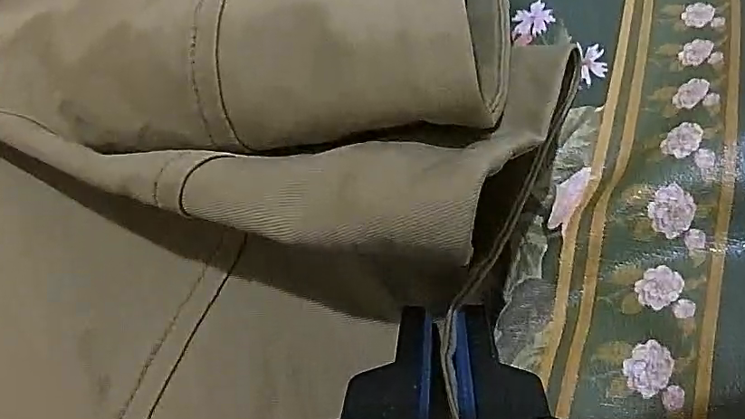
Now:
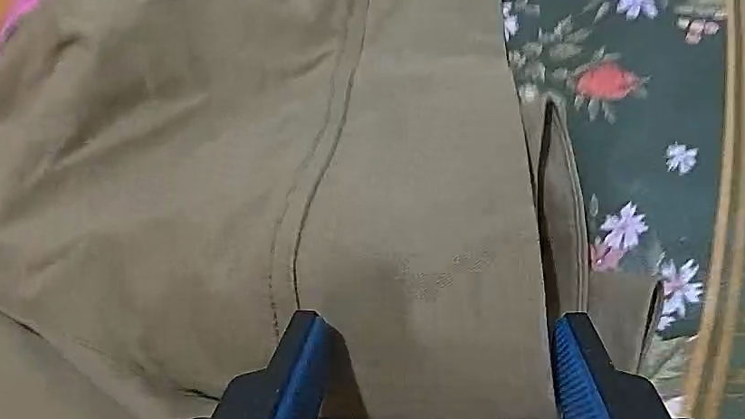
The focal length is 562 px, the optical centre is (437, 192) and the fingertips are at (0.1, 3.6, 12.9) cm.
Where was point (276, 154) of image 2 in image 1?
out of view
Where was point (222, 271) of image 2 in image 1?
[149, 34]
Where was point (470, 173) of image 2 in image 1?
out of view
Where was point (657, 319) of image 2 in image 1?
[571, 77]
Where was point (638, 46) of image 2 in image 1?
out of view
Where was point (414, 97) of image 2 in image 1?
out of view
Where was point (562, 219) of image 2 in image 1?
[485, 3]
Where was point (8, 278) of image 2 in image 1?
out of view
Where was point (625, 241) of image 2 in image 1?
[534, 28]
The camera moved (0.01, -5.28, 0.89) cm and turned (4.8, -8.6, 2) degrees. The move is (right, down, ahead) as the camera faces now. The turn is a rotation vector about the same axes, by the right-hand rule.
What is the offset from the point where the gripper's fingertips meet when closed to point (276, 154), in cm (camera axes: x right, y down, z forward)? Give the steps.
Same point in image 1: out of view, so can't triangulate
Depth ≈ 16.3 cm
Right of the camera = (x − centre x) × depth / focal length = (276 − 437) × 16.3 / 562 = -4.7 cm
Down from the camera = (y − centre y) × depth / focal length = (154 − 192) × 16.3 / 562 = -1.1 cm
Offset = (right, down, depth) − fingertips = (-4.7, -1.1, 16.3) − (0.1, 3.6, 12.9) = (-4.8, -4.7, 3.4) cm
Between the fingers? no
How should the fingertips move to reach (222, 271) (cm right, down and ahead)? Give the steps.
Same point in image 1: (149, 34)
Lens distortion: too large to triangulate
Depth ≈ 13.7 cm
Right of the camera ≈ -5.6 cm
Down from the camera ≈ 2.0 cm
Offset = (right, down, depth) − fingertips = (-5.6, 2.0, 13.7) − (0.1, 3.6, 12.9) = (-5.7, -1.6, 0.8) cm
Between the fingers? no
